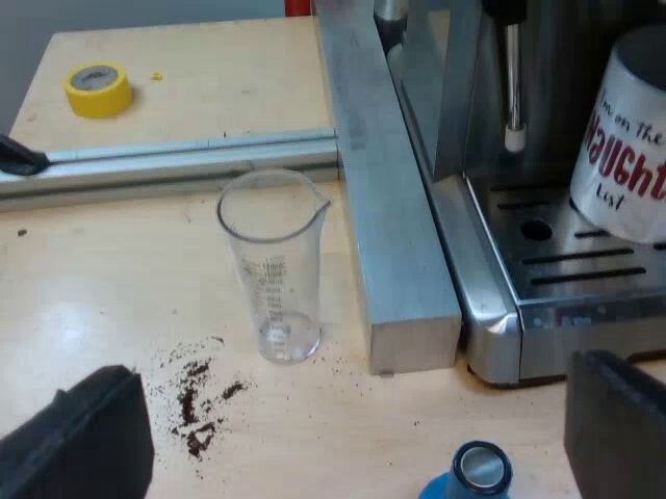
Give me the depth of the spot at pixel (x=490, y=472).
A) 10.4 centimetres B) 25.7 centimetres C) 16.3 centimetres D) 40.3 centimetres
B)
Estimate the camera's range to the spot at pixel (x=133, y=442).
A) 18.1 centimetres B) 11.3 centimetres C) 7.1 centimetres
B)
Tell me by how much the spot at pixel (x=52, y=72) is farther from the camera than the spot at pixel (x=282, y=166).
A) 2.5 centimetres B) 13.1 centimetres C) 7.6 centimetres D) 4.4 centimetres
B)
